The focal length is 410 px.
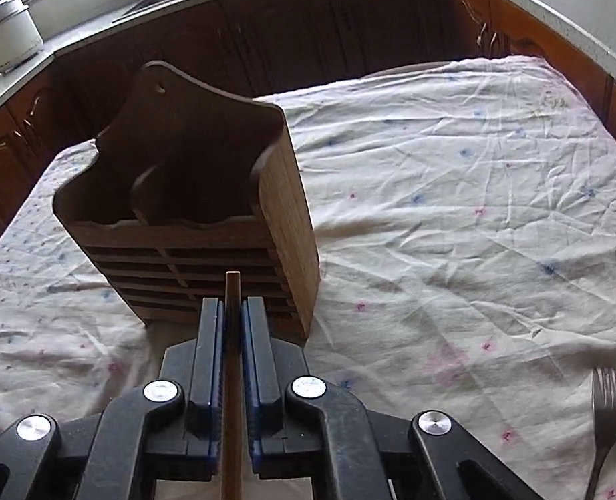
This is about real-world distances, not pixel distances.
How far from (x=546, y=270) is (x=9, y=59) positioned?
73.87 inches

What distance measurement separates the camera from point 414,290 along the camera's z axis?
29.3 cm

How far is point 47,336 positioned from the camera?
1.066 feet

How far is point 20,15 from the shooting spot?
3.916ft

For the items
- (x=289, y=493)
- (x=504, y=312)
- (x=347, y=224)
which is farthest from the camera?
(x=347, y=224)

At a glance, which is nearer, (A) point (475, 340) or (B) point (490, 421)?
(B) point (490, 421)

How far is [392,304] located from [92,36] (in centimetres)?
146.4

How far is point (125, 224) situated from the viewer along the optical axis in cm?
22.6

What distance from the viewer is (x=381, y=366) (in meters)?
0.260

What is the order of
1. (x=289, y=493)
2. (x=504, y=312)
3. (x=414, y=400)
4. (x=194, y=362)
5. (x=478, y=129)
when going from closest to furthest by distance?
(x=194, y=362) < (x=289, y=493) < (x=414, y=400) < (x=504, y=312) < (x=478, y=129)

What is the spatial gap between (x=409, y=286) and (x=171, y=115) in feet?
0.665

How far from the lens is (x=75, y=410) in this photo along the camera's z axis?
267 millimetres

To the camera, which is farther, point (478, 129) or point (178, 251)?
point (478, 129)

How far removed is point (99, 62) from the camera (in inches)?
50.18

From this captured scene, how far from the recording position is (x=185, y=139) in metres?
0.246

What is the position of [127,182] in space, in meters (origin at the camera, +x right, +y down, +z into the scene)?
(-0.128, -0.047, 0.272)

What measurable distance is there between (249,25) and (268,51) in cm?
11.3

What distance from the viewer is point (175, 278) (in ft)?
0.849

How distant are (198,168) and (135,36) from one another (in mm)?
1289

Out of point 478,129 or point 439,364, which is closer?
point 439,364

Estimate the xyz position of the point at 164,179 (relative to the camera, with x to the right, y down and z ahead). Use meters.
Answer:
(-0.083, -0.041, 0.228)

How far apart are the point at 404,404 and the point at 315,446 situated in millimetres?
187

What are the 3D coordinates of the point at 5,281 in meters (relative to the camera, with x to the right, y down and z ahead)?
(-0.352, 0.048, 0.392)
